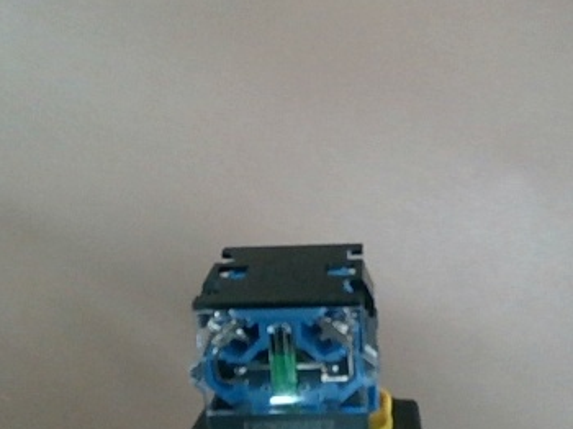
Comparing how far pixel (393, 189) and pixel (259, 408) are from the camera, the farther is pixel (393, 189).
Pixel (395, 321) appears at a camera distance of 43.0cm.
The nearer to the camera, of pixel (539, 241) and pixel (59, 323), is pixel (539, 241).
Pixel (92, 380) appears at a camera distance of 47.1cm.
